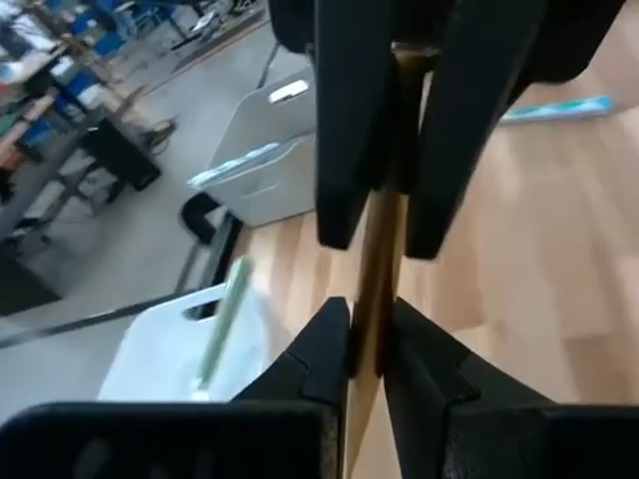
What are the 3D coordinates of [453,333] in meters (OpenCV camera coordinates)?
(0.095, 0.067, 0.304)

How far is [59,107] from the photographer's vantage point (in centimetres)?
381.0

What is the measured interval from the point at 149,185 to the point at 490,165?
3.470m

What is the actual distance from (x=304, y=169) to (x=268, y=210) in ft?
0.248

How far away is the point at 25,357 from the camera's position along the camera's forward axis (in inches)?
104.85

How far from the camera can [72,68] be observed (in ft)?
13.167

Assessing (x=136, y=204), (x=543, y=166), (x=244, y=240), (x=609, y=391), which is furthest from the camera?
(x=136, y=204)

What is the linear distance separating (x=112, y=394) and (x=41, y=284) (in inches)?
122.16

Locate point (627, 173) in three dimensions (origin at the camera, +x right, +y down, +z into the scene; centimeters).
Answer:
(22.8, -4.9, 31.1)

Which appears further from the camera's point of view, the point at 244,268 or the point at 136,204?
the point at 136,204

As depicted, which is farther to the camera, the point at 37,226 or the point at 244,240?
the point at 37,226

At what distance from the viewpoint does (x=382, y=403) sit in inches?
11.72

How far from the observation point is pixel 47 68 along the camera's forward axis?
3.722 metres

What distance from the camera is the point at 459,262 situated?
341mm

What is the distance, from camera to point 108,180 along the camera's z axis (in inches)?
149.94

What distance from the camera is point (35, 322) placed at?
9.632ft

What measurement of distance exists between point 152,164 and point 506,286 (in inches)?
138.99

